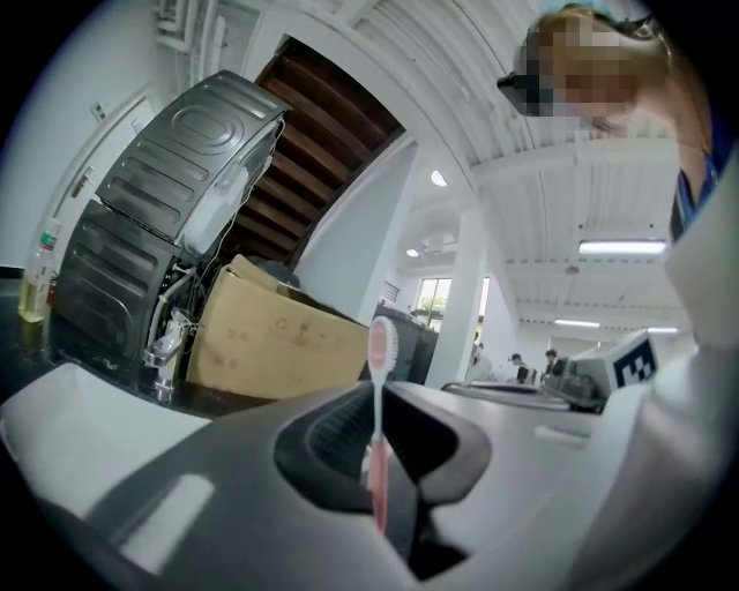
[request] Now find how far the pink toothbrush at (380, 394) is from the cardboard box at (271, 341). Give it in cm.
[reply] roughly 41.3 centimetres
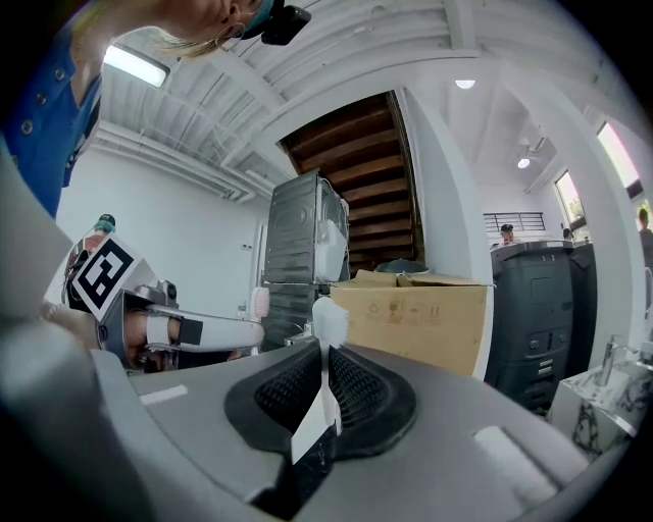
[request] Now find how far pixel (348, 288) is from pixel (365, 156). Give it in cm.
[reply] roughly 167.3 centimetres
